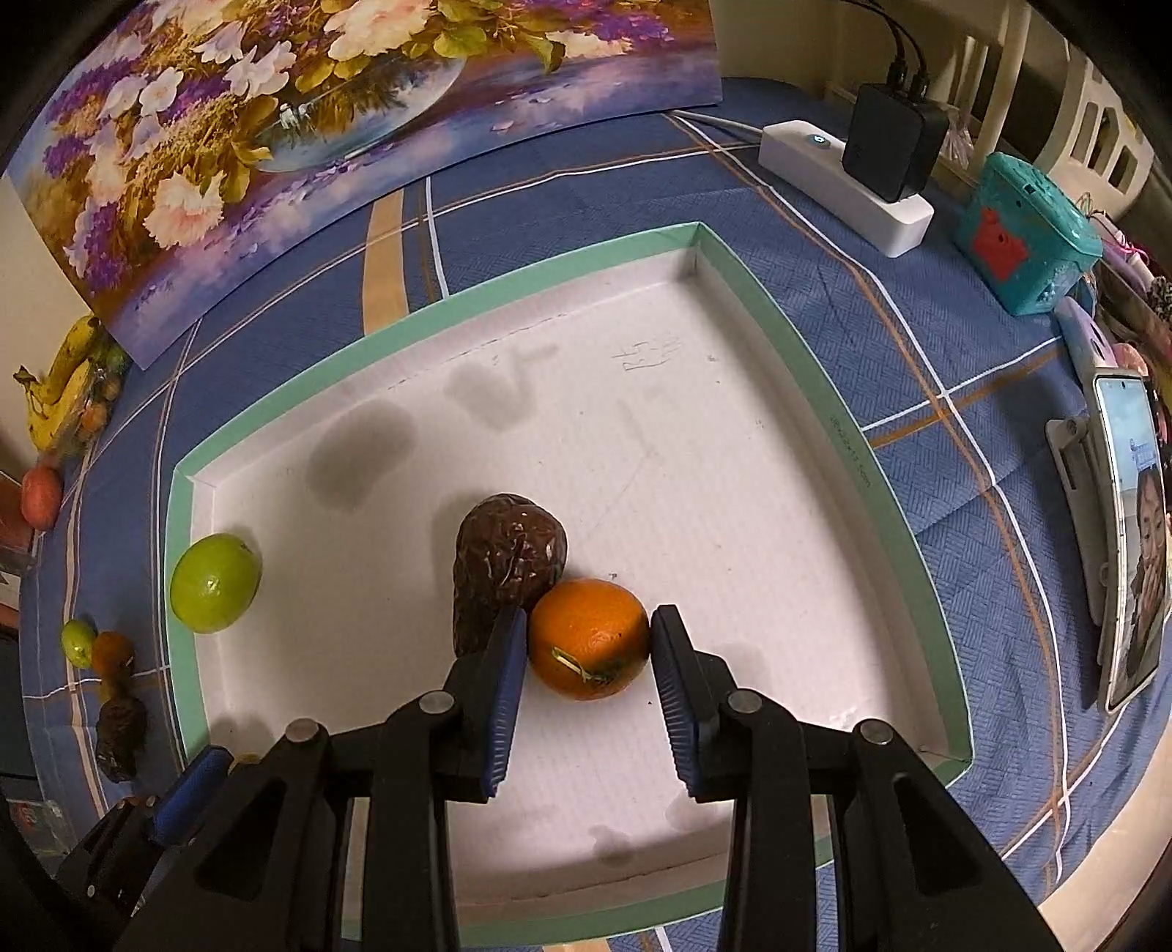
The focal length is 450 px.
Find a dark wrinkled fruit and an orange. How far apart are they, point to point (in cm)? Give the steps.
Dark wrinkled fruit: at (510, 568), depth: about 12.7 cm
Orange: at (590, 638), depth: about 11.0 cm
Gap across the image: about 2.7 cm
Depth gap = 12.7 - 11.0 = 1.7 cm
Distance = sqrt(gap across the image^2 + depth gap^2) = sqrt(2.7^2 + 1.7^2) = 3.2 cm
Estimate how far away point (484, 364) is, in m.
0.183
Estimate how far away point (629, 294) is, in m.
0.184
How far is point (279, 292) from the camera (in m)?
0.237
